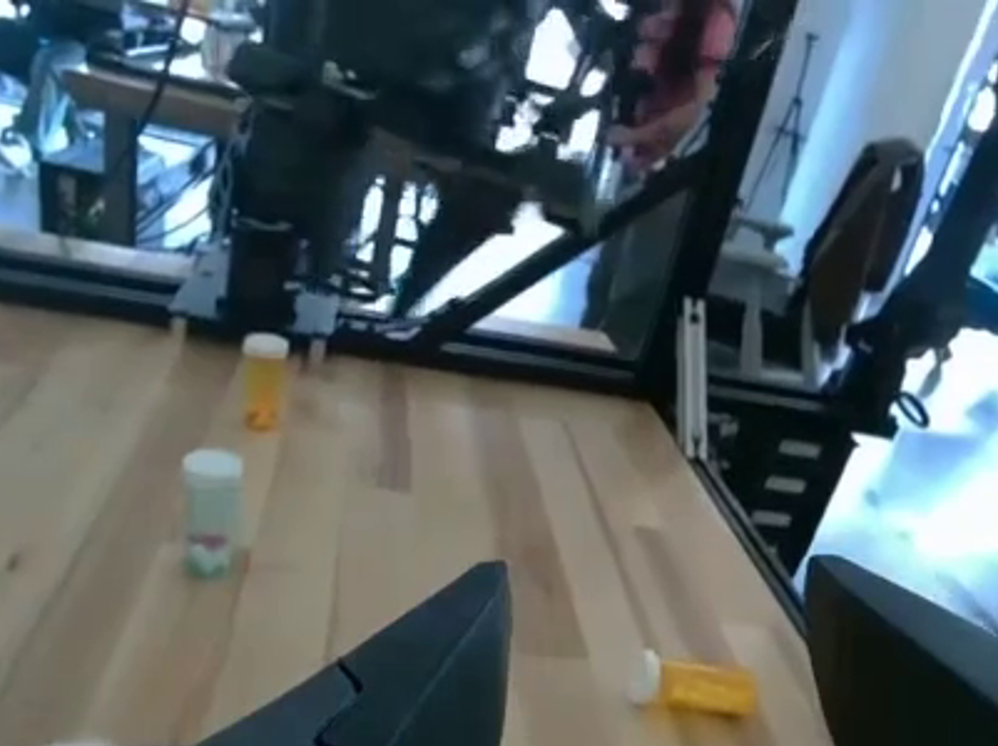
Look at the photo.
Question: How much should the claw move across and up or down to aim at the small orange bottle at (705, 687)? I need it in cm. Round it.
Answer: 5cm right, then 19cm down

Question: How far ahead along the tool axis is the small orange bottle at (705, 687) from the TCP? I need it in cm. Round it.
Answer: 25cm

